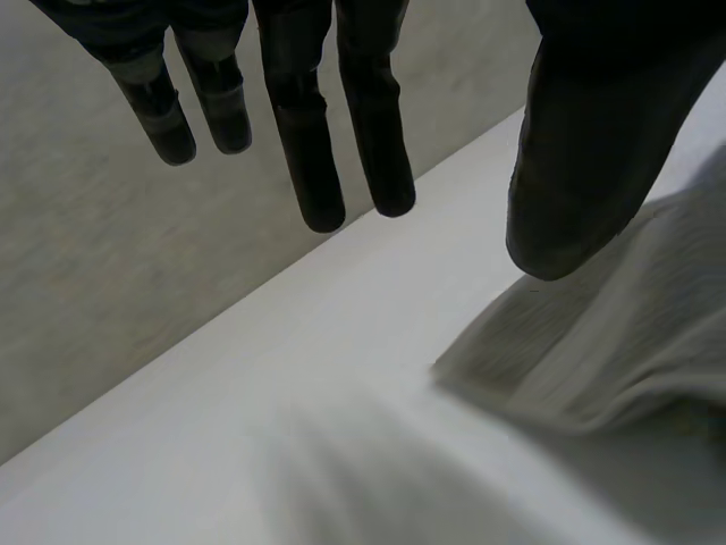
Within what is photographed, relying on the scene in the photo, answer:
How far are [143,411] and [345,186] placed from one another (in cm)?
45.2

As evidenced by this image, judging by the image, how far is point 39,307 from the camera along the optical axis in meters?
0.57

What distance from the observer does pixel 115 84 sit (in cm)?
57.4

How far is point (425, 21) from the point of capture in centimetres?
77.8

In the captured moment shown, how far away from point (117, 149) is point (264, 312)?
292mm

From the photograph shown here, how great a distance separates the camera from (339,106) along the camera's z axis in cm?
72.6

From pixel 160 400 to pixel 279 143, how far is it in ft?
1.33

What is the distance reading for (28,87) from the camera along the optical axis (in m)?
0.53

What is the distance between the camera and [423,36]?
780 mm

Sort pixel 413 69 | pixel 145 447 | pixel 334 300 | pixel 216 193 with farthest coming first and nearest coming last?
pixel 413 69, pixel 216 193, pixel 334 300, pixel 145 447

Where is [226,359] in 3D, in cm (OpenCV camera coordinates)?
(-15.9, 9.6, 51.3)

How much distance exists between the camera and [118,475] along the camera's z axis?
39.5 centimetres

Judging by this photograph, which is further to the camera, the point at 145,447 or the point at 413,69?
the point at 413,69

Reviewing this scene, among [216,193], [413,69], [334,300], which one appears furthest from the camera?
[413,69]

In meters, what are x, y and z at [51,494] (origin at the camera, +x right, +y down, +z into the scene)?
(-0.299, 0.209, 0.422)

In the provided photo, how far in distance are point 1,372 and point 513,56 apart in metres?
1.00

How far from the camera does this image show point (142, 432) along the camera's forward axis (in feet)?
1.48

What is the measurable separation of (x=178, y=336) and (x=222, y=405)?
0.28 meters

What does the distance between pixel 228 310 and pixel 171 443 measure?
29.1 centimetres

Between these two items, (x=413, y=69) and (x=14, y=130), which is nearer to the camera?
(x=14, y=130)

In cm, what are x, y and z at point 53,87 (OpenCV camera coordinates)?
(-38.3, -23.3, 54.5)

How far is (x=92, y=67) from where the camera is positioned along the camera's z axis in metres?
0.56

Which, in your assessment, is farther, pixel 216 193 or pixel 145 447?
pixel 216 193
